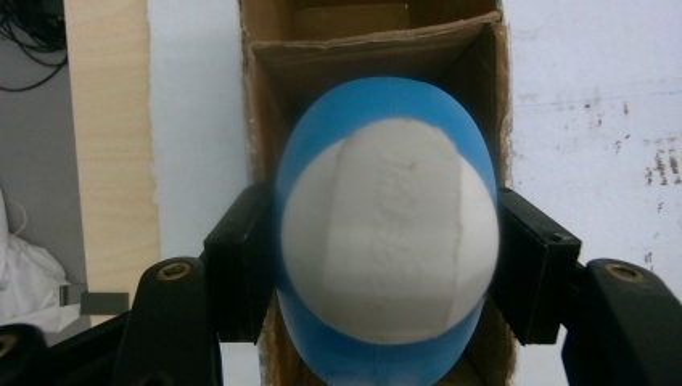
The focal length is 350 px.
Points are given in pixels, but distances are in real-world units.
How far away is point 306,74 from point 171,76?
0.663 ft

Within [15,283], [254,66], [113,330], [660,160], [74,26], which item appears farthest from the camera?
[15,283]

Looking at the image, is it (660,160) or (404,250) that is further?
(660,160)

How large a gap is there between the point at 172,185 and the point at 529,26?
13.20 inches

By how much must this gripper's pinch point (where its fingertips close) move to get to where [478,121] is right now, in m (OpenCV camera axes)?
(0.048, -0.038, 0.033)

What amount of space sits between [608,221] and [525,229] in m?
0.284

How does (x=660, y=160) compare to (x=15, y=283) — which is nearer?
(x=660, y=160)

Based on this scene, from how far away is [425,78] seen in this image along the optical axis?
0.181 meters

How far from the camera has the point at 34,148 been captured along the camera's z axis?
0.996 meters

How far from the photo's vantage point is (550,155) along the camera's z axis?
0.291m

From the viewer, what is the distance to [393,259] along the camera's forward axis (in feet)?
0.218

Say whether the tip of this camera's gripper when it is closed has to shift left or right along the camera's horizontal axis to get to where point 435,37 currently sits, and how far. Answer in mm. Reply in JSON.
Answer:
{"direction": "right", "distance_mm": 27}

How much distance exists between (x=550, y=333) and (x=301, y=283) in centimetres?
5.7

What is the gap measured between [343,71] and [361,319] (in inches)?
4.87

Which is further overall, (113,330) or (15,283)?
(15,283)

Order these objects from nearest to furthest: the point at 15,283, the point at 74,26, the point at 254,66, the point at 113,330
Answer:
1. the point at 113,330
2. the point at 254,66
3. the point at 74,26
4. the point at 15,283

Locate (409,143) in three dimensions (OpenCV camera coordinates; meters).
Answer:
(0.014, -0.010, 0.070)

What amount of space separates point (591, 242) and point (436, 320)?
294mm

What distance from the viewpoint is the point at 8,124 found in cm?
100.0

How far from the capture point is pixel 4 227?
96.6 centimetres

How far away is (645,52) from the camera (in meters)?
0.289

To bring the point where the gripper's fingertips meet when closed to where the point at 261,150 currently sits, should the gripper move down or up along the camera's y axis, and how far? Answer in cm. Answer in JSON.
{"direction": "up", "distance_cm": 2.4}

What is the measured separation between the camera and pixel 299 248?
0.234 ft

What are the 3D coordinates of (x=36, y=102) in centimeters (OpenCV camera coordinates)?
(-87.7, -26.2, 99.5)

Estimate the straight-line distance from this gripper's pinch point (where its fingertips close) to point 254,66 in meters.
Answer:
0.074

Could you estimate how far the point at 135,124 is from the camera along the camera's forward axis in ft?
1.032

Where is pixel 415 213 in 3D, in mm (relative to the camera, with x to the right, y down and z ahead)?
(14, 4, 67)
